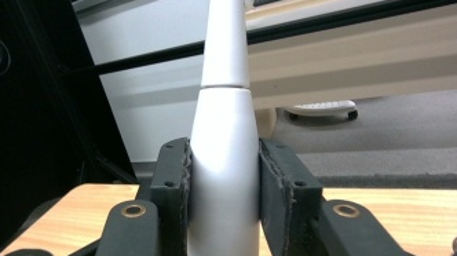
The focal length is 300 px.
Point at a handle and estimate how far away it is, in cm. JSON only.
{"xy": [220, 186], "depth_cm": 9.3}
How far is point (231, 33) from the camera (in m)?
0.103
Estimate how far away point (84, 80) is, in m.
1.245
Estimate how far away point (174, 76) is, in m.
1.365
